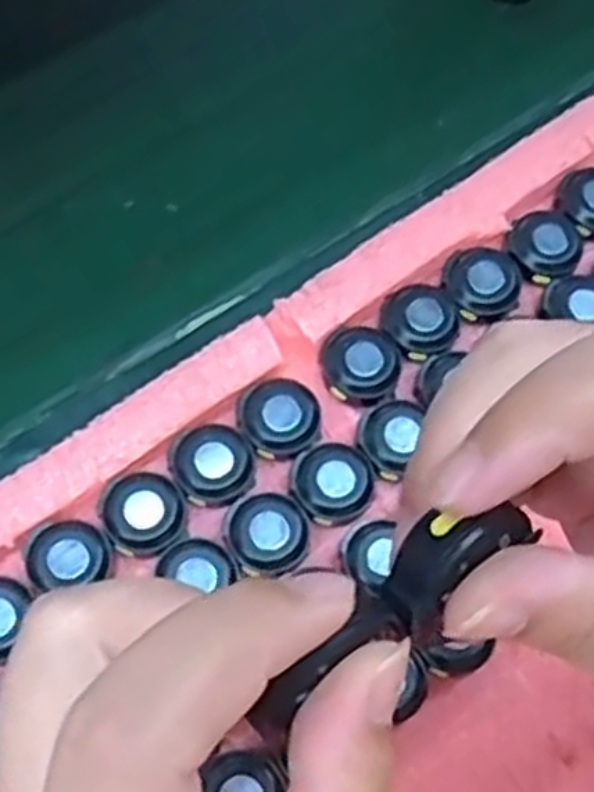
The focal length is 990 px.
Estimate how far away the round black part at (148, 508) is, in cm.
35.1
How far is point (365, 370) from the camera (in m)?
0.370
